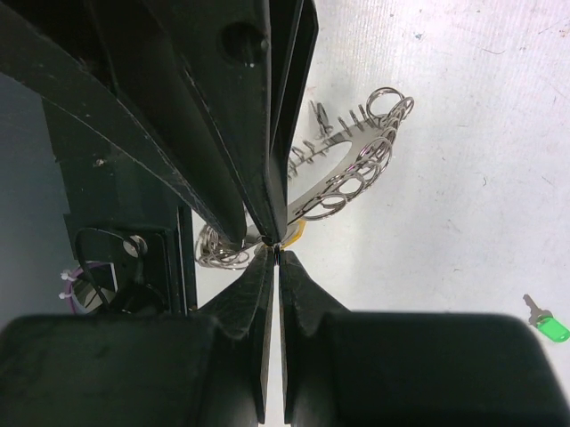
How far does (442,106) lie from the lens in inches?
13.28

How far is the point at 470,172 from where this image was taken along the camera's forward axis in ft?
1.179

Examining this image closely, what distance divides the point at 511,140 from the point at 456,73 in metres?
0.090

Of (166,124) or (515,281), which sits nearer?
(166,124)

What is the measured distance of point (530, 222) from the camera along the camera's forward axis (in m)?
0.375

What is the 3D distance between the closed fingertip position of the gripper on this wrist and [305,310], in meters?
0.070

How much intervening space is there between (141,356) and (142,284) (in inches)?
17.61

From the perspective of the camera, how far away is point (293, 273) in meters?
0.109

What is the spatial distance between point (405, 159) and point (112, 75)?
33.2cm

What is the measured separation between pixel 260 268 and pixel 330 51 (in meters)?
0.276

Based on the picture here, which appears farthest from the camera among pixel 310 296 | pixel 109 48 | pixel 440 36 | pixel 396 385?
pixel 440 36

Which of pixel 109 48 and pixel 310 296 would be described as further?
pixel 310 296

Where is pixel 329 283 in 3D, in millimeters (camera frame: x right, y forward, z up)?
(56, 428, -87)

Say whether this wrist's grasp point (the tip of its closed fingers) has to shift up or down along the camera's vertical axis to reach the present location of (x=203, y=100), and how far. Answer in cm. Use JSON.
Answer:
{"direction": "up", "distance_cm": 4.3}

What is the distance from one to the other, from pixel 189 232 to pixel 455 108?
0.317 m

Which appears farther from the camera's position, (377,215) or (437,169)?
(377,215)

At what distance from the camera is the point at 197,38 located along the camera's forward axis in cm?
6.3

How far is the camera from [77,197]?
0.412m

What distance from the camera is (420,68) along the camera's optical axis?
0.326 metres

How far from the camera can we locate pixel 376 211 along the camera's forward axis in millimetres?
386

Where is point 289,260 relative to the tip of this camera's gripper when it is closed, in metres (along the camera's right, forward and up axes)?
(0.005, -0.025, 0.002)

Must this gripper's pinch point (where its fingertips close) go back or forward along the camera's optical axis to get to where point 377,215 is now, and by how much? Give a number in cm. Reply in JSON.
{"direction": "forward", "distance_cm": 23.9}

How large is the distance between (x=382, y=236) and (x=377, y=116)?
5.29 inches

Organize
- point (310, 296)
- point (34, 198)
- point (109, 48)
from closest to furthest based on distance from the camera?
point (109, 48)
point (310, 296)
point (34, 198)

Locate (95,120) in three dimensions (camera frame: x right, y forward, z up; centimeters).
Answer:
(-4.4, 8.1, 2.1)

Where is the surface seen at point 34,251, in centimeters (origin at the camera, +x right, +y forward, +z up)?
(-32.3, 45.0, -5.1)

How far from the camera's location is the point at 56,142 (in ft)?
1.272
